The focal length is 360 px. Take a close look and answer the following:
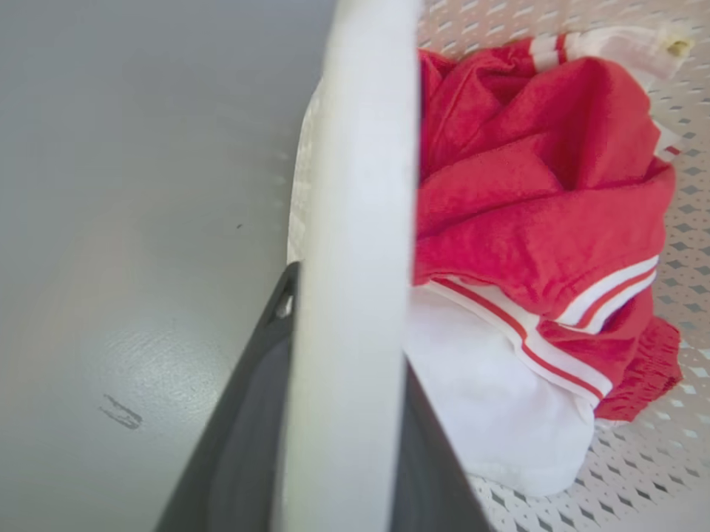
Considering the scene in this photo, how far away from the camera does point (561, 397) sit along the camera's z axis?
0.528 ft

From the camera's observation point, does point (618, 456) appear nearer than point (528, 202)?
No

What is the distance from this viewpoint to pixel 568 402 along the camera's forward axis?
161mm

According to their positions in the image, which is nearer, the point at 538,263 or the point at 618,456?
the point at 538,263

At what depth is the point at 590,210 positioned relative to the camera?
13.2cm

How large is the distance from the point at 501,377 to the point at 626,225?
0.243 feet

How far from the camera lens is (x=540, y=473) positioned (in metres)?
0.17

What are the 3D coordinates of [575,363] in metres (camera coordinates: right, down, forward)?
(0.089, 0.040, 0.158)

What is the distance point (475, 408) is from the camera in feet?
0.53

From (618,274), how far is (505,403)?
0.07 meters

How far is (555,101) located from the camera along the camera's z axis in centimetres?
13.6

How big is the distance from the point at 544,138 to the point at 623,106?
2.5 centimetres

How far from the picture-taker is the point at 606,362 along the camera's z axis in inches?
6.36

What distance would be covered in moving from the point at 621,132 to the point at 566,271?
5.1 centimetres

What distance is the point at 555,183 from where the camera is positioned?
135 mm

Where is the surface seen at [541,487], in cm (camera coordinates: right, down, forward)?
(8.1, 9.7, 16.8)

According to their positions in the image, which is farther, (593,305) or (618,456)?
(618,456)

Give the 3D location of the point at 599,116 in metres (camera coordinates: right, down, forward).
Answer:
(0.081, -0.050, 0.127)

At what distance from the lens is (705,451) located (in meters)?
0.19

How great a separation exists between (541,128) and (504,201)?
0.106 ft

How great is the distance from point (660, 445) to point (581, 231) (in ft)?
0.47
